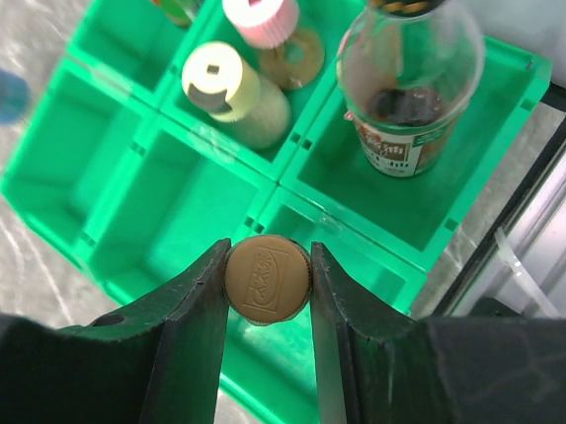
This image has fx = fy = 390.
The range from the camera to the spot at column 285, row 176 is 281 mm.
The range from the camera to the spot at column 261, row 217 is 285 mm.
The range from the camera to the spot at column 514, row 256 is 301 mm.
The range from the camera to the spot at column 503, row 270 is 308 mm.
